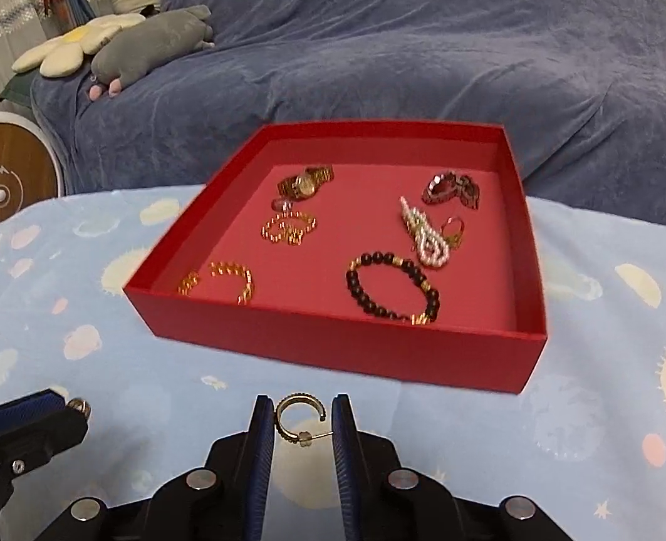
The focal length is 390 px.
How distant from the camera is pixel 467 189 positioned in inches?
12.32

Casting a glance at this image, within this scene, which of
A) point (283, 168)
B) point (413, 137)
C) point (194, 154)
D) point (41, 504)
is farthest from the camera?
point (194, 154)

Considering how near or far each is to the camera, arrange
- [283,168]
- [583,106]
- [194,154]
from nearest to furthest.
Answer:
1. [283,168]
2. [583,106]
3. [194,154]

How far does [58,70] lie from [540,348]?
138.3 centimetres

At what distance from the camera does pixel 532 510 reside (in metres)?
0.062

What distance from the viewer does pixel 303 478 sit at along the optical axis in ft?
0.556

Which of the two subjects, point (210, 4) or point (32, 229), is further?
point (210, 4)

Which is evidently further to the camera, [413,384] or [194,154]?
[194,154]

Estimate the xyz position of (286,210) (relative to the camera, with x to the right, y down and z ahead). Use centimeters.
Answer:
(-4.0, -5.4, 33.8)

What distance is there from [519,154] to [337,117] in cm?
37.0

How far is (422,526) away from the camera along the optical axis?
0.198ft

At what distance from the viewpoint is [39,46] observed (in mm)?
895

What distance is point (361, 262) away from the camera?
0.272 meters

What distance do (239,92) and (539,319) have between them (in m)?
0.820

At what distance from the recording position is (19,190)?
0.861 meters

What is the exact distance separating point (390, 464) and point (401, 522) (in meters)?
0.019

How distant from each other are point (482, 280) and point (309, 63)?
0.714m

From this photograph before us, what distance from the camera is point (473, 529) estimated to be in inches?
2.56

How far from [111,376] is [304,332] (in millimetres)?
147

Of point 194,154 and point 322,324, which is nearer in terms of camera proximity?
point 322,324

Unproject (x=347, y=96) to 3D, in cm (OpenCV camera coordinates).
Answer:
(3.4, -35.3, 72.8)

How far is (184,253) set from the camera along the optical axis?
277 mm

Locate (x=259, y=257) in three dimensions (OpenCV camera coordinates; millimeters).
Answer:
(-57, -11, 297)
